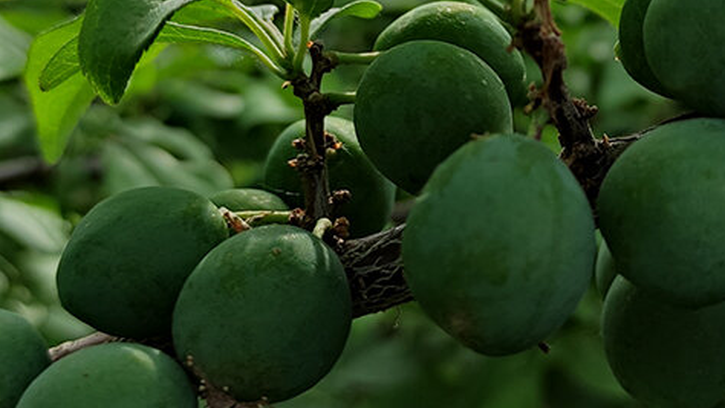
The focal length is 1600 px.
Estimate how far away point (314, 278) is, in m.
0.199
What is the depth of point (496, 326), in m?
0.183
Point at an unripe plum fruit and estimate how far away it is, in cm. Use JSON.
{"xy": [500, 245], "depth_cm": 18.0}
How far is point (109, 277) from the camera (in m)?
0.212
